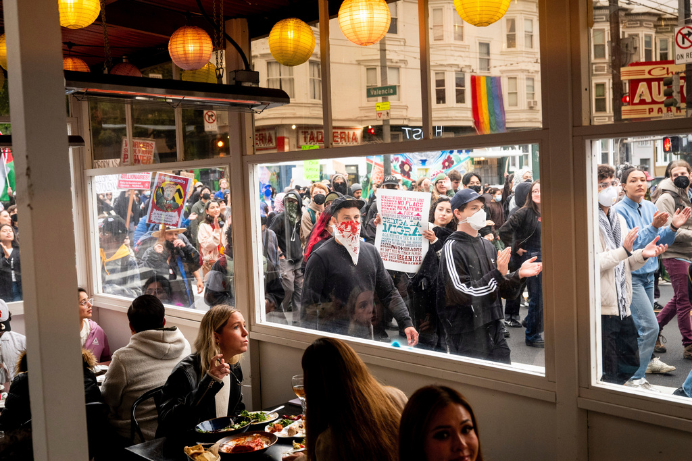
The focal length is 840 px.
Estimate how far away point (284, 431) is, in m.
3.490
